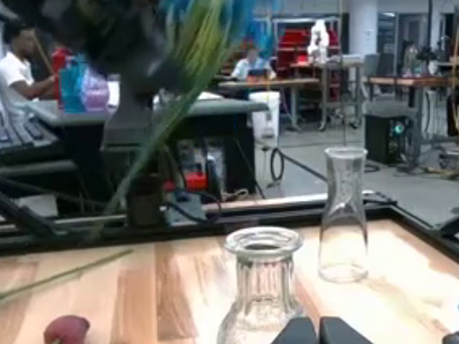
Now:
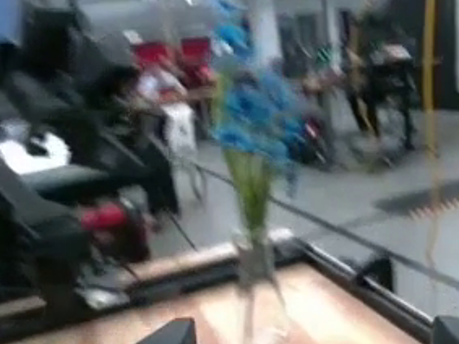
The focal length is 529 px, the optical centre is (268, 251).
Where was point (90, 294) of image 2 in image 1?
[172, 214]
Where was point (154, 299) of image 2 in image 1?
[233, 227]
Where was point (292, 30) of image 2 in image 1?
[391, 28]
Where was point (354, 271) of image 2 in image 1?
[442, 225]
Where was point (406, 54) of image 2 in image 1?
out of view
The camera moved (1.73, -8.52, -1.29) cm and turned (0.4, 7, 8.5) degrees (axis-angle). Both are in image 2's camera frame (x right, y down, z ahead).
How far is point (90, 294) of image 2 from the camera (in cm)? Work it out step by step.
Match in image 1: (172, 214)
Lens distortion: small
With the camera's turn undone = (172, 214) rotated by (-0.4, -7, -8.5) degrees = (99, 237)
Disparity in y = 237 - 294 = -57 px
Pixels from centre = 237 - 251 = -14 px
Depth = (focal length * move down - pixels from centre * move ahead) / disparity = (529 * (-8.52) - (-14) * (-1.29)) / (-57) = (-4507.08 - 18.06) / (-57) = -4525.14 / (-57) = 79.4 cm
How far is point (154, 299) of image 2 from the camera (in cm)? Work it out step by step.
Match in image 1: (233, 227)
Lens distortion: small
With the camera's turn undone = (233, 227) rotated by (-0.4, -7, -8.5) degrees = (165, 241)
Disparity in y = 241 - 299 = -58 px
Pixels from centre = 241 - 251 = -10 px
Depth = (focal length * move down - pixels from centre * move ahead) / disparity = (529 * (-8.52) - (-10) * (-1.29)) / (-58) = (-4507.08 - 12.9) / (-58) = -4519.98 / (-58) = 77.9 cm
